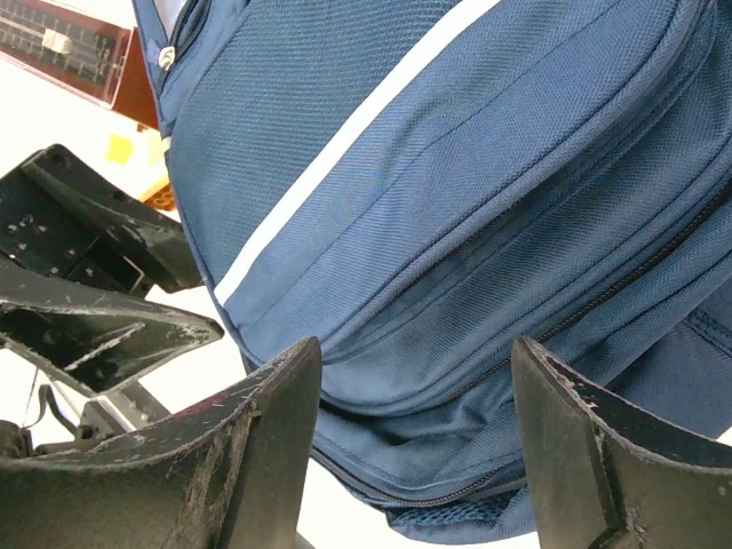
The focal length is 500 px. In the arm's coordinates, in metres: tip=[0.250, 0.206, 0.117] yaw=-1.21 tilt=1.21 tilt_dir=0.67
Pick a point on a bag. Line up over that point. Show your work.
Bag: at (478, 172)
Going straight down, the gripper lands at: (451, 350)
Offset right in the picture ~ 0.026 m
Offset up in the picture ~ 0.047 m
Picture right, in the arm's axes = (cos(yaw), sin(yaw)) = (cos(-1.21), sin(-1.21)) = (0.353, -0.936)
Picture up, in the arm's axes = (-sin(yaw), cos(yaw)) = (0.936, 0.353)
Move = offset right * picture right + offset up * picture up = 0.026 * (0.353, -0.936) + 0.047 * (0.936, 0.353) = (0.053, -0.008) m
New position = tip + move = (0.250, 0.206) + (0.053, -0.008) = (0.303, 0.198) m
Distance to move = sqrt(0.053**2 + (-0.008)**2) = 0.054 m
Lined up already (within 0.02 m)? 0.054 >= 0.02, so no
